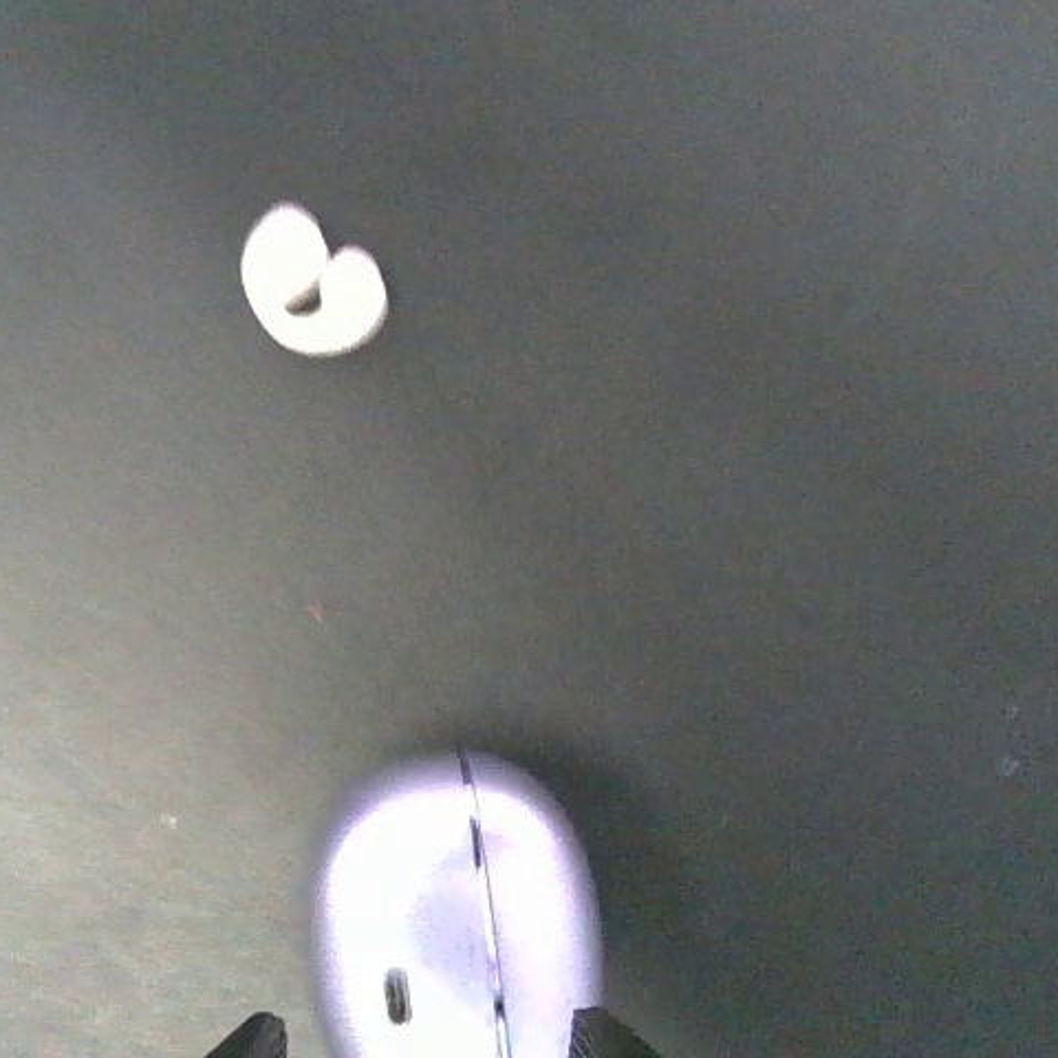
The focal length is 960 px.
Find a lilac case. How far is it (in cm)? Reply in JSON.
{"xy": [457, 893], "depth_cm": 15.9}
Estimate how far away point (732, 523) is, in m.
0.194
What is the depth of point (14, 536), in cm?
19.4
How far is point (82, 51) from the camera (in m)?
0.215
